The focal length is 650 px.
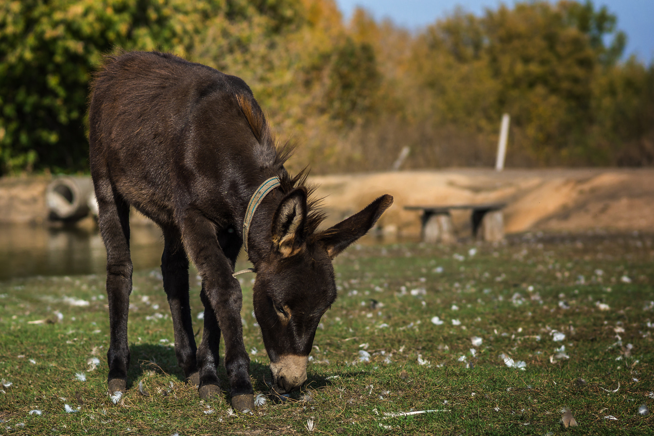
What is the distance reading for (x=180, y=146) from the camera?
4584 millimetres

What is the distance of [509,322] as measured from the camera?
7.13 metres

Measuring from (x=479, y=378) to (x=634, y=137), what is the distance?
2393 cm

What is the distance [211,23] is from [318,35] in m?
10.2

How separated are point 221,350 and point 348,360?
1.28 m

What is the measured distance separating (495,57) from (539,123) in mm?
15031

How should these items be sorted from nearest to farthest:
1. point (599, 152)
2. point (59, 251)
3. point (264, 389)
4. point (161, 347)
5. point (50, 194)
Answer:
1. point (264, 389)
2. point (161, 347)
3. point (59, 251)
4. point (50, 194)
5. point (599, 152)

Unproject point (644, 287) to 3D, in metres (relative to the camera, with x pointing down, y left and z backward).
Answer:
(0.95, -4.37, -9.03)

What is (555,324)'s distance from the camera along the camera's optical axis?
23.0ft

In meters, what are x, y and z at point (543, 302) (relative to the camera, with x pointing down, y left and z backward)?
(1.05, -2.70, -8.17)

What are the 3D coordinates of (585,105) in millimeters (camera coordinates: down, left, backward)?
(-8606, -19801, -50483)

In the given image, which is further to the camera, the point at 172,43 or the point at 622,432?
the point at 172,43

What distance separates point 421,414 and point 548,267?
7.43m

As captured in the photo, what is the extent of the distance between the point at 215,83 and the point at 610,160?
968 inches

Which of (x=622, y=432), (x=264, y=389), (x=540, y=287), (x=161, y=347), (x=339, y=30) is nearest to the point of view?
(x=622, y=432)

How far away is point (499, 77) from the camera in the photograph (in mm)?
51567

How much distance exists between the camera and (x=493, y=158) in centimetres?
3036

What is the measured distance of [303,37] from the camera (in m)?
32.3

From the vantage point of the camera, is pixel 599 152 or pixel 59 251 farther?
pixel 599 152

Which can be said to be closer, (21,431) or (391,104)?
(21,431)

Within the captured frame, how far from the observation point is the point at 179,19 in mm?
22446

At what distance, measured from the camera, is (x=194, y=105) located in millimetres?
4714

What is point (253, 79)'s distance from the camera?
81.3ft
